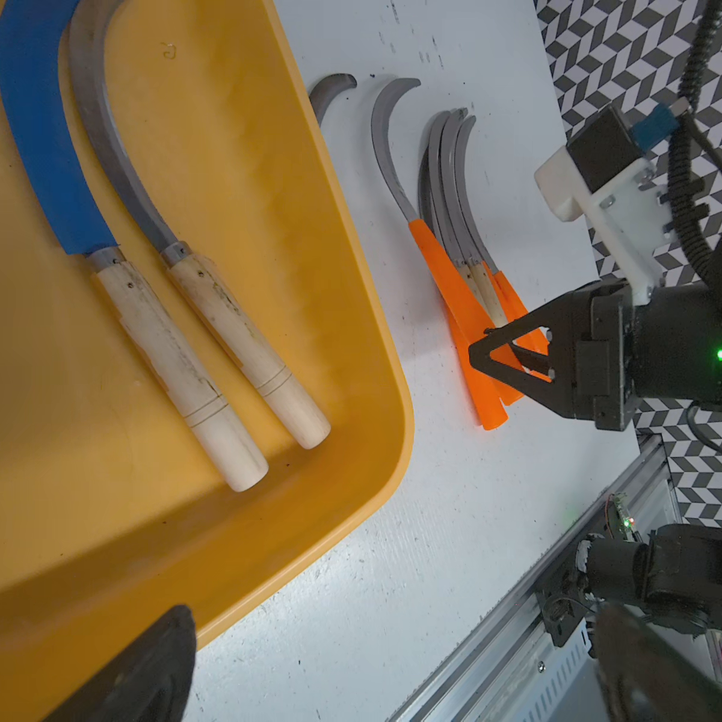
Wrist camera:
Between the orange handle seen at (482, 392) and the blue-bladed sickle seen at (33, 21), which would min() with key set to pixel x return, the blue-bladed sickle or the orange handle?
=> the blue-bladed sickle
With only the camera's flash as light, would the orange handle receive less flash light than the blue-bladed sickle?
=> yes
Under the convention that brightness falls off with distance from the lens in a depth image, which object shows up more dimly, the orange handle or the blue-bladed sickle?
=> the orange handle
Would shifting the gripper to the left, as the camera sees it, shrink its sideways misalignment with the blue-bladed sickle?
=> yes
Which side of the orange handle is its near side to the gripper, left or right, as the camera sees it?
=> left
Rejecting the object shown lower in the frame, which of the blue-bladed sickle or the orange handle would be chosen?
=> the blue-bladed sickle
